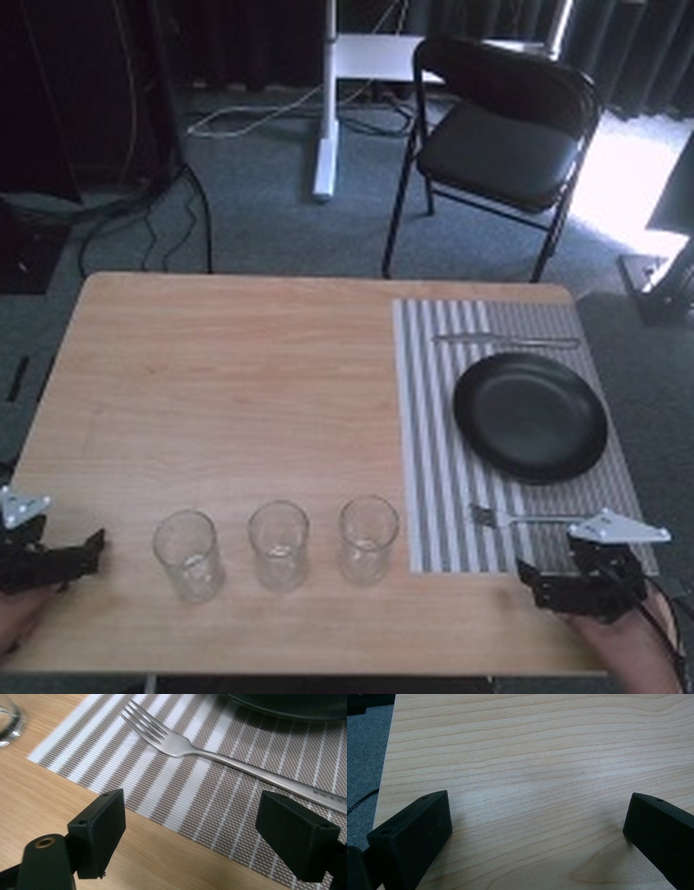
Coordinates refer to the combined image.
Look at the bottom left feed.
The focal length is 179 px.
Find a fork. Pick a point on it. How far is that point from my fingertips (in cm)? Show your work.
Where the fingertips would meet: at (187, 802), depth ≈ 11.2 cm
Fork: at (213, 755), depth ≈ 14.2 cm
Forward = object depth - fingertip depth = 14.2 - 11.2 = 3.0 cm
Right of the fingertips ≈ 2.3 cm
Down from the fingertips ≈ -3.5 cm
Distance = √(forward² + right² + down²) = √(3.0² + 2.3² + (-3.5)²) = 5.2 cm
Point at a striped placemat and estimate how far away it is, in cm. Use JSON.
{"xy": [196, 795], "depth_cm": 13.3}
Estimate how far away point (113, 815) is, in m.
0.08
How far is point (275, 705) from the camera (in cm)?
15.0
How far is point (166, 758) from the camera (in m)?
0.15
